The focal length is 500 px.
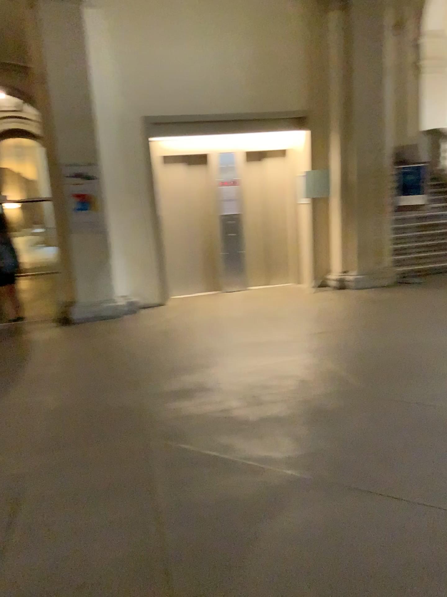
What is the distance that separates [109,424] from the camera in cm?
351

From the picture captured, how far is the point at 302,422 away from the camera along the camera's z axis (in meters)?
3.35

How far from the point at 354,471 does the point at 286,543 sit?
0.69 metres

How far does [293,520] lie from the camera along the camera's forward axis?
237 cm

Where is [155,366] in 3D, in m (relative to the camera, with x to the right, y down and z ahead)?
(-0.63, 0.70, 4.68)

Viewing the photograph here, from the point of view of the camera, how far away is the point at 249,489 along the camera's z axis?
8.63 ft

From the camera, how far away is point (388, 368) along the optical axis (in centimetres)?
419

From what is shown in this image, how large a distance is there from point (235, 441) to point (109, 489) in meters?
0.85

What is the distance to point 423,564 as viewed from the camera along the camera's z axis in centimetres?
206

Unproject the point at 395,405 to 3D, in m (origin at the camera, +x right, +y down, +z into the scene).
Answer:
(1.22, 0.80, 3.48)

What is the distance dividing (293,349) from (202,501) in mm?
2520

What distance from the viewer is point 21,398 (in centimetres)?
405

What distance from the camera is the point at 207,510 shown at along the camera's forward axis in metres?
2.48

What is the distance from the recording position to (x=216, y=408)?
369 centimetres

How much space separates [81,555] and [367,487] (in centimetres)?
145

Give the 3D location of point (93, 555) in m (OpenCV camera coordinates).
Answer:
(-0.58, 1.18, 2.23)
